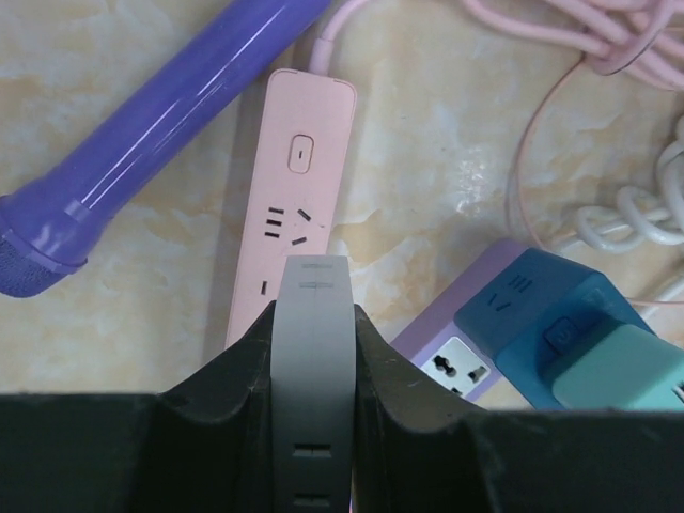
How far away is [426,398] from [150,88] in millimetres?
195

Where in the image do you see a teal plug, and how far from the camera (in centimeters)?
(639, 375), 16.2 centimeters

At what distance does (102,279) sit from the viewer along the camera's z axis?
25.7cm

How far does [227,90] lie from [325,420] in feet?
0.567

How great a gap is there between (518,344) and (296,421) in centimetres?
13.4

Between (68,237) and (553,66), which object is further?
(553,66)

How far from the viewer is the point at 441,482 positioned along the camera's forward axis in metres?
0.047

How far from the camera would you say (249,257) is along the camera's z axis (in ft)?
0.774

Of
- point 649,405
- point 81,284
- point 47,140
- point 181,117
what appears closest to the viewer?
point 649,405

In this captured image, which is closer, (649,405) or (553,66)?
(649,405)

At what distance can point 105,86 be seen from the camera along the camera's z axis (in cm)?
23.2

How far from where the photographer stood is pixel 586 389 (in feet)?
0.569

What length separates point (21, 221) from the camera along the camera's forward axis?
0.660ft

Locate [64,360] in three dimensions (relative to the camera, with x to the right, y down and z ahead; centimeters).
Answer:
(-16.7, 6.3, 26.6)

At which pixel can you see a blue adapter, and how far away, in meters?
[538,321], 0.199 meters

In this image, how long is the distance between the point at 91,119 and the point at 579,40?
0.256 m

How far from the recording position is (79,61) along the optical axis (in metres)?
0.228

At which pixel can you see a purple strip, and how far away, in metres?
(451, 358), 0.264 metres

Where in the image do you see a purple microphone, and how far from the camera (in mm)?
(142,128), 208 mm

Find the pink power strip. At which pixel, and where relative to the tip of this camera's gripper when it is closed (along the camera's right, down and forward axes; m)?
(291,213), offset (-0.017, -0.041, 0.083)

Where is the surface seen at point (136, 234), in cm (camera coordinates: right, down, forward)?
(-11.6, -1.2, 25.3)

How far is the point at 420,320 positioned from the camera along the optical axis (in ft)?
0.930
